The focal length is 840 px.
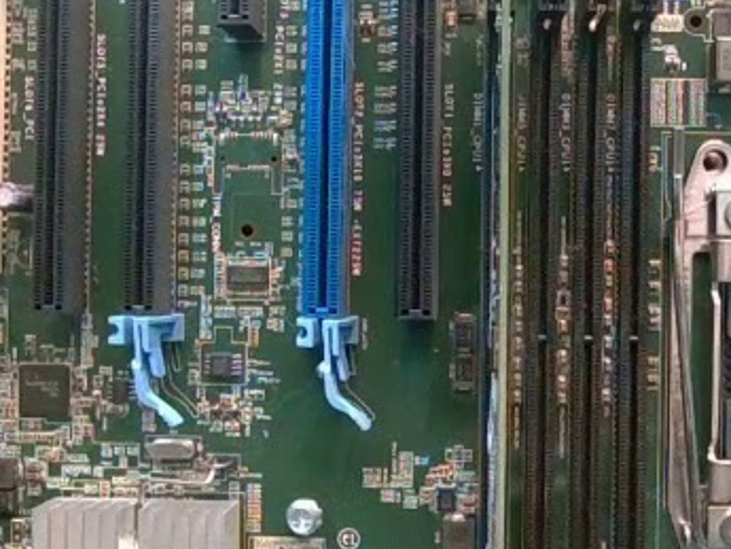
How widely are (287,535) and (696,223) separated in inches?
4.65

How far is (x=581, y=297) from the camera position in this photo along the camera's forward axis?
18.5 centimetres

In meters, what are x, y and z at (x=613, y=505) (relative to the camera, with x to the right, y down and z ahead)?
(0.056, 0.052, 0.182)

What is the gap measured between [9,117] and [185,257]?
5.3 cm

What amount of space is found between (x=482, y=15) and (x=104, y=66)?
0.292ft

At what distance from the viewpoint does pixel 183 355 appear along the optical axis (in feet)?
0.657

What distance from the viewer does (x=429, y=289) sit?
0.613 ft

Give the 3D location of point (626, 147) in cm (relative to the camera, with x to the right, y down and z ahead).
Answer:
(5.9, -2.9, 18.5)

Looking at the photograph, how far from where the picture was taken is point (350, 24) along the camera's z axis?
0.194m

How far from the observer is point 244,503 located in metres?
0.197

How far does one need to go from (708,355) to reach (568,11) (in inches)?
3.29

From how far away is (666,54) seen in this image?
186mm

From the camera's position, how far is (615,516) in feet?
0.600

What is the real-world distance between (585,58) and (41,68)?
0.406 feet

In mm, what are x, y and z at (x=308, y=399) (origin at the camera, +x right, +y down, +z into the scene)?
(-13, 29, 196)

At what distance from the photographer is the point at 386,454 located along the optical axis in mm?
193

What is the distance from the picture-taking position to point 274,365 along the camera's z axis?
0.197 m

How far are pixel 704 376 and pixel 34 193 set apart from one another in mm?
157
